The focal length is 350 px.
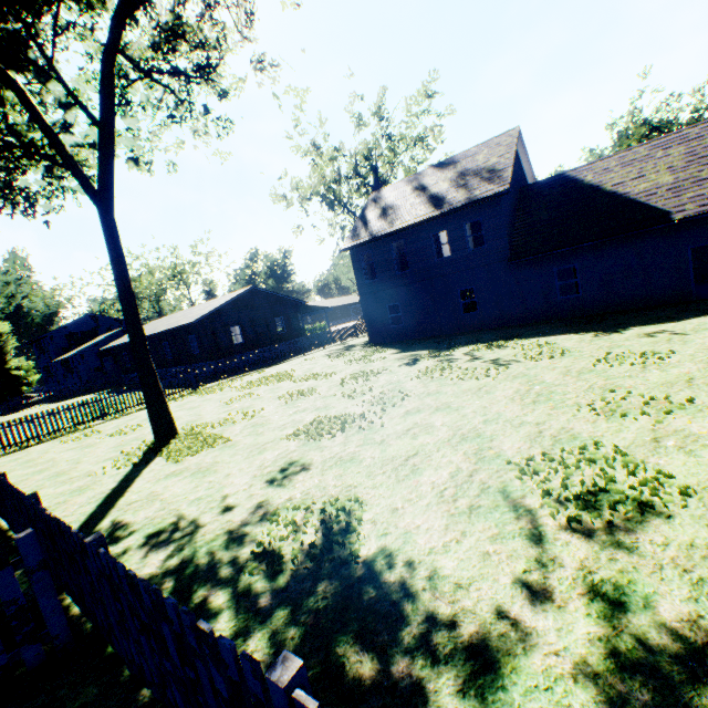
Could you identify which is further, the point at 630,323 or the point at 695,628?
the point at 630,323

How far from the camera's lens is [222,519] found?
18.0 feet

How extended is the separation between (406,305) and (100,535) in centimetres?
2128

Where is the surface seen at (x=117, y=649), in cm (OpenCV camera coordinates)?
(-220, 275, 329)

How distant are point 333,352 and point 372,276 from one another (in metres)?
6.14

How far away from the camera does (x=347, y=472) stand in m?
6.13

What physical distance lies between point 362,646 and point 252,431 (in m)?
7.59

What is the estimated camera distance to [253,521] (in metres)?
5.23

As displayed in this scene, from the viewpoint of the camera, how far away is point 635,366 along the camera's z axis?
8.30 m

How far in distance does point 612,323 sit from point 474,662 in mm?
15015

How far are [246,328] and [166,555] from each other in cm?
2792

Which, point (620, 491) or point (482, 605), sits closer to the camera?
point (482, 605)

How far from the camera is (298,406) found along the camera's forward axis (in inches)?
462

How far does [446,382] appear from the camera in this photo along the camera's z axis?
35.0ft

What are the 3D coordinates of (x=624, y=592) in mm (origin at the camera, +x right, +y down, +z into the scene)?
(2215, 1952, 2898)

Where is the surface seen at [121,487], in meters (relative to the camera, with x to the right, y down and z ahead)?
(-5.19, 2.97, 7.88)

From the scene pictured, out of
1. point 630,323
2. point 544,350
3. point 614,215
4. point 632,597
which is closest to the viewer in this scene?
point 632,597

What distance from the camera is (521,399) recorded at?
779 centimetres

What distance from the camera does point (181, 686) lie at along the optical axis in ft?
7.54

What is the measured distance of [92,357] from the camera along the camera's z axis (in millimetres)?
41969

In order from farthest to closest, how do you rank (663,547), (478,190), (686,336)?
(478,190), (686,336), (663,547)

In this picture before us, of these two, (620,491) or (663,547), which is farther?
(620,491)

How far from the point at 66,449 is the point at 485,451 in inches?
580
